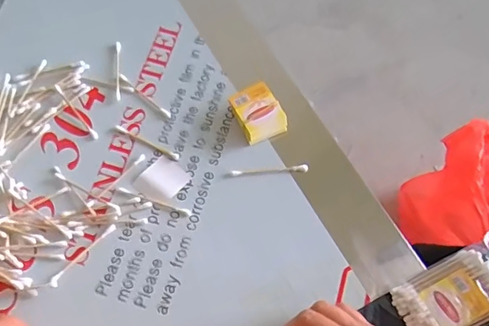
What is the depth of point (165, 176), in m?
0.448
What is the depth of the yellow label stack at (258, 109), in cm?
46.2
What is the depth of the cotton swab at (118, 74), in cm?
49.6
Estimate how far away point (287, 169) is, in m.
0.449
